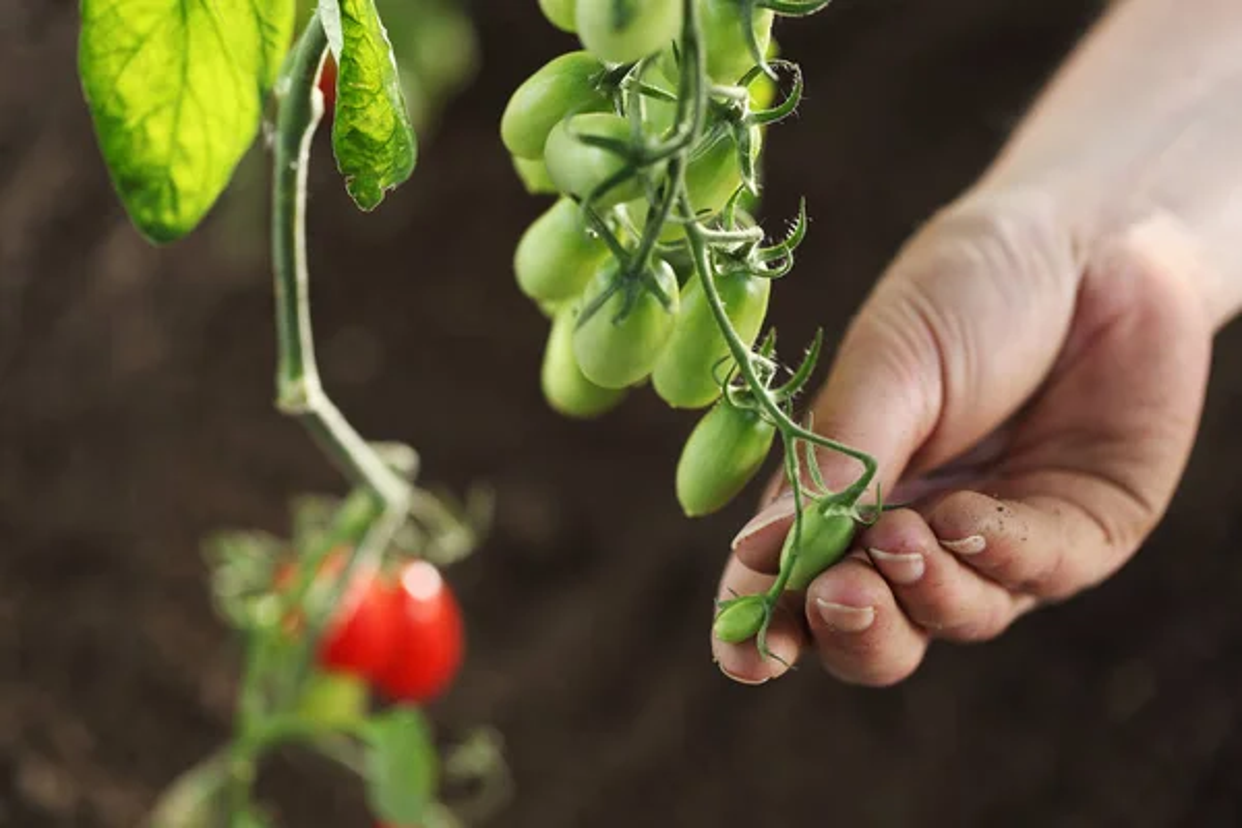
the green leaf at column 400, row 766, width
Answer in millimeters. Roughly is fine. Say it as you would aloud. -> nineteen millimetres
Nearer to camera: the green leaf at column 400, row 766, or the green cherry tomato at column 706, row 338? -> the green cherry tomato
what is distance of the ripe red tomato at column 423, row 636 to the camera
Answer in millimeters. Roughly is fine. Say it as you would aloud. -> seven hundred fifty-four millimetres
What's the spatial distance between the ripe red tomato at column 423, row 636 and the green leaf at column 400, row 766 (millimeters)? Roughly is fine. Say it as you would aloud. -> ninety-three millimetres
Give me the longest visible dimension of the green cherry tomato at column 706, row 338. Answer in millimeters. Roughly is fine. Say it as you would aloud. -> twenty-eight millimetres
